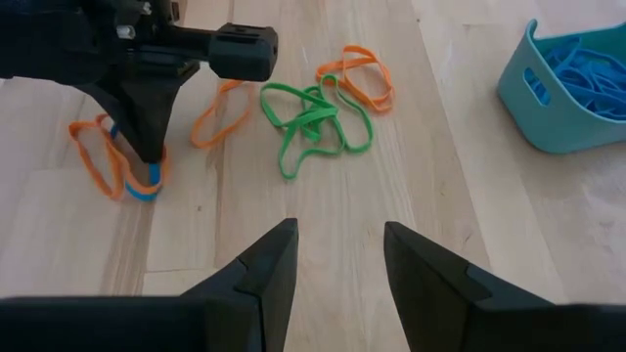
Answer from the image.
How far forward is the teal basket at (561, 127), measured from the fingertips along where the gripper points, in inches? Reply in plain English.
In the gripper's forward direction, the gap from the tips to the teal basket at (561, 127) measures 5.1 inches.

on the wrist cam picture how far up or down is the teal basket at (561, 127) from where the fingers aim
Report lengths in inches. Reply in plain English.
In the end effector frame, the vertical misalignment between the approach axis and the teal basket at (561, 127) is 0.4 inches up.

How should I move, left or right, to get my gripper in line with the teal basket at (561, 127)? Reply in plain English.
For alignment with the teal basket at (561, 127), the direction of travel is right.

